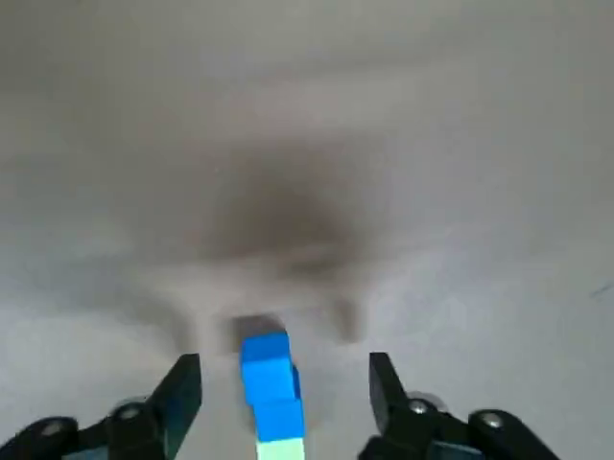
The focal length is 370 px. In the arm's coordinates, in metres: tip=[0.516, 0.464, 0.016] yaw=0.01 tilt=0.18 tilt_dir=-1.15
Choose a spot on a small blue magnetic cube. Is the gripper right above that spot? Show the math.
Small blue magnetic cube: at (280, 421)
Going straight down, the gripper lands at: (287, 361)
Offset right in the picture ≈ -0.003 m
Offset up in the picture ≈ -0.016 m
Picture right, in the arm's axes = (cos(yaw), sin(yaw)) = (cos(0.01), sin(0.01)) = (1.000, 0.010)
Picture up, in the arm's axes = (-sin(yaw), cos(yaw)) = (-0.010, 1.000)
Move = offset right * picture right + offset up * picture up = -0.003 * (1.000, 0.010) + (-0.016) * (-0.010, 1.000) = (-0.003, -0.016) m
New position = tip + move = (0.516, 0.464) + (-0.003, -0.016) = (0.513, 0.448) m
Distance to move = sqrt((-0.003)^2 + (-0.016)^2) = 0.016 m
Lined up (within 0.02 m)? 0.016 < 0.02, so yes
